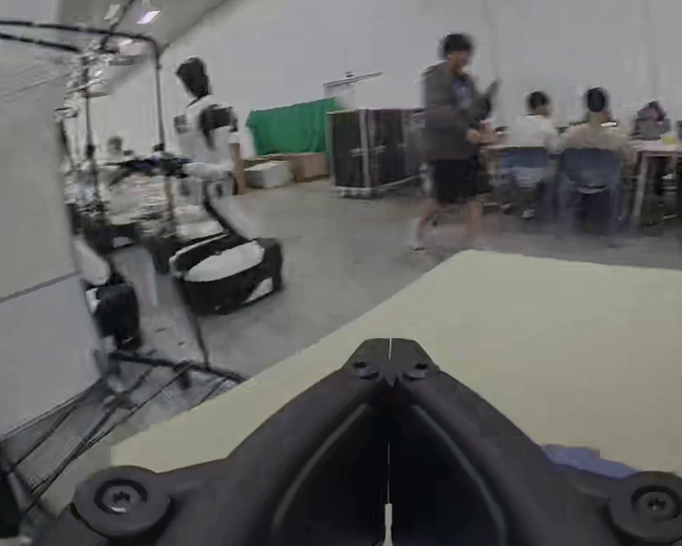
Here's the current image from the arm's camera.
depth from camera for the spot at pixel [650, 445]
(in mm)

Roughly 501 millimetres from the viewpoint.

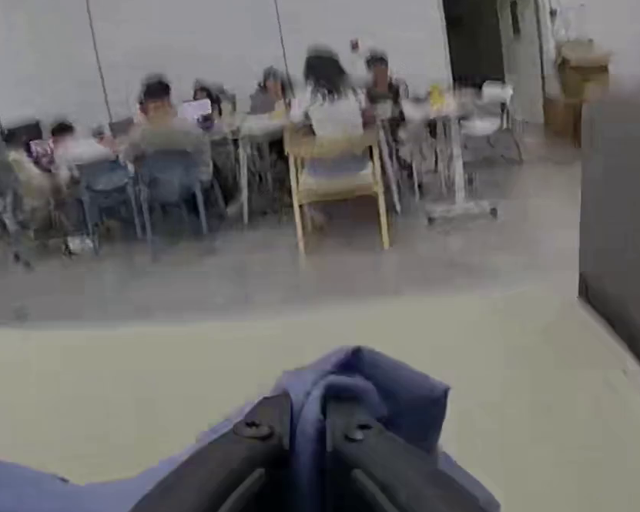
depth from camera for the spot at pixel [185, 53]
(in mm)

Roughly 5164 millimetres from the viewpoint.

